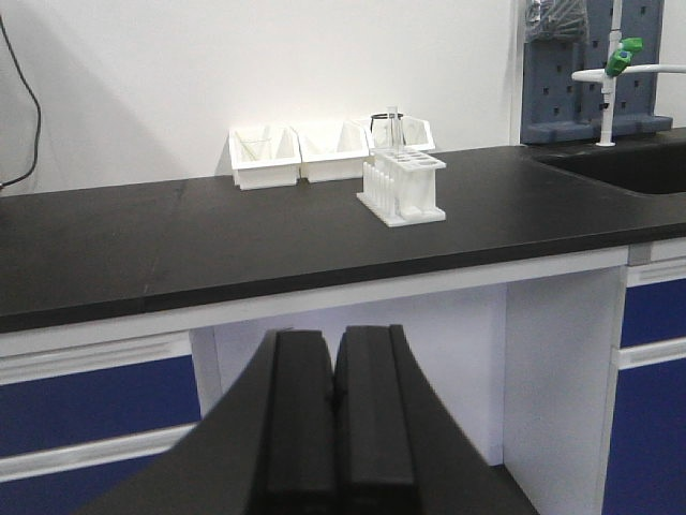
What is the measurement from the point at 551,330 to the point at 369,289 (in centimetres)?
50.1

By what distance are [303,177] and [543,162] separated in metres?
0.589

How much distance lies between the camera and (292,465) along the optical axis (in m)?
0.080

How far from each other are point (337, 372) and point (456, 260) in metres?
0.655

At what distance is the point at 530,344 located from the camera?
3.714ft

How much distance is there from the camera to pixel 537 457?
117.6cm

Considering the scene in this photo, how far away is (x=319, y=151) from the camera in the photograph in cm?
140.2

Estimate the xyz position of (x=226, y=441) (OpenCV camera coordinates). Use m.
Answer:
(-0.015, 0.030, 0.078)

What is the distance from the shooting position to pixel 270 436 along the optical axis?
3.33 inches

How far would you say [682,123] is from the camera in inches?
62.65

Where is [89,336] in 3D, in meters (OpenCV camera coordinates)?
(-0.310, 0.130, 0.685)

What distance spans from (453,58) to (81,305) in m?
1.119

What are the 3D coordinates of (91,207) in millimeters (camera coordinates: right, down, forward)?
(-507, -58, 1128)

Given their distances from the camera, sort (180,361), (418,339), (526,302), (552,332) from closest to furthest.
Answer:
(180,361), (552,332), (526,302), (418,339)

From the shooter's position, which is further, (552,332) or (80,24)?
(80,24)

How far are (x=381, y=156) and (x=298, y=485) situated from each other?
0.910 meters

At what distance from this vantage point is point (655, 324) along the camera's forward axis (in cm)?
85.5

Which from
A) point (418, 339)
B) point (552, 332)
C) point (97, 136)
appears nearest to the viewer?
point (552, 332)

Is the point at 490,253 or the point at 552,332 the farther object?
the point at 552,332

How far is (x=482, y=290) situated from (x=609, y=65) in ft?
1.800

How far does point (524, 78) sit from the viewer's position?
1438mm

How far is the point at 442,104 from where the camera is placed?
143.4 centimetres

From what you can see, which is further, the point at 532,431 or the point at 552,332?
the point at 532,431
